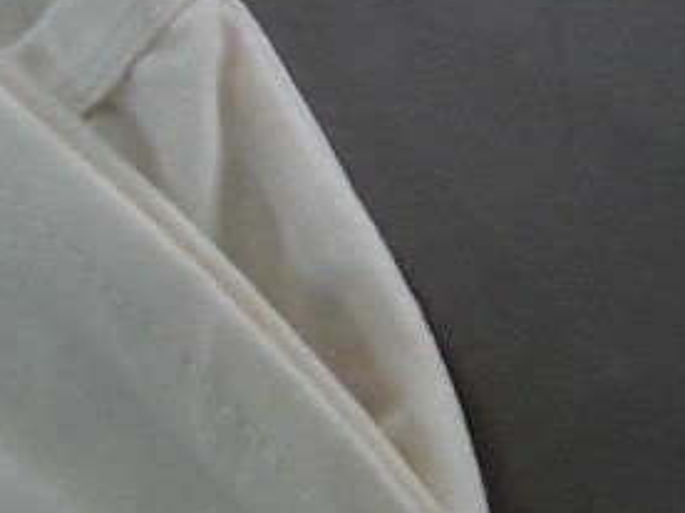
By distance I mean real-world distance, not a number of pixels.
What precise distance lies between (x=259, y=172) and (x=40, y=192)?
3.3 cm

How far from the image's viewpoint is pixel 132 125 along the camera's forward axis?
17.6cm

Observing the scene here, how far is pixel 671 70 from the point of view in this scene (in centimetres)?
16.5

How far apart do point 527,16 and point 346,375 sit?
6.0 centimetres

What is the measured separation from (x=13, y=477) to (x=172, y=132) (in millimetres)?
56

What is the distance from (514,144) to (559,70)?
0.042ft

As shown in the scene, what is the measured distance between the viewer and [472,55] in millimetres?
170

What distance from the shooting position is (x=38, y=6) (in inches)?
7.07

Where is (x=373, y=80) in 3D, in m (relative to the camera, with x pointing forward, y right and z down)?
(0.173, 0.005, -0.027)

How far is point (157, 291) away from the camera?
0.169m

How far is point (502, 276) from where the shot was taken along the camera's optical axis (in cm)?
16.8

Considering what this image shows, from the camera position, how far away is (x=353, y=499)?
160mm

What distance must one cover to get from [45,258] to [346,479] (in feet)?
0.183

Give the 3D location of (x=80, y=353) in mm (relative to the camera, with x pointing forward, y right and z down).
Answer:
(172, -39, 14)

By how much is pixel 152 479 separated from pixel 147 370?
0.62 inches

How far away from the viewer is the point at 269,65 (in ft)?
0.571

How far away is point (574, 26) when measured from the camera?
0.549ft

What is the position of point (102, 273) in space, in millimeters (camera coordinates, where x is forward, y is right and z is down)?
(171, -36, 3)
